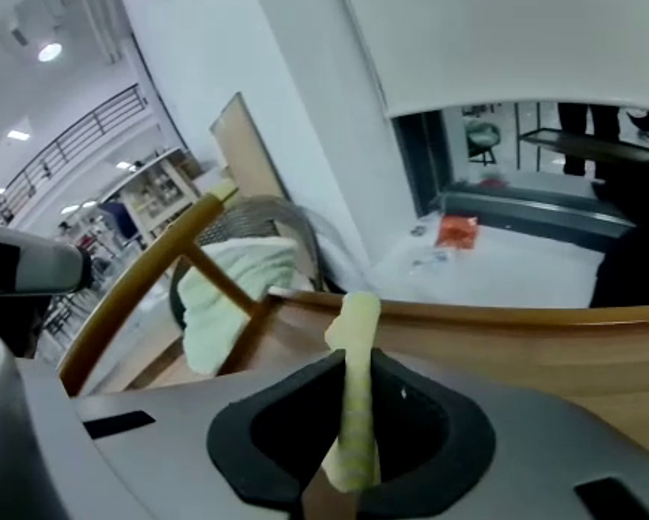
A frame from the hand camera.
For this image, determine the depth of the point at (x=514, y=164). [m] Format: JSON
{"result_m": 0.872}
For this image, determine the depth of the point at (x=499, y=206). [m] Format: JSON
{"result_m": 0.518}
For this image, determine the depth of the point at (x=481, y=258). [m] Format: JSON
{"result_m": 0.486}
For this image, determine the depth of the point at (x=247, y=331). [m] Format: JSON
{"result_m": 0.243}
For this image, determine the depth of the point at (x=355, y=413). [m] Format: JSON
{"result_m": 0.095}
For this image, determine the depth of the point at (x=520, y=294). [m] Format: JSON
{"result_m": 0.376}
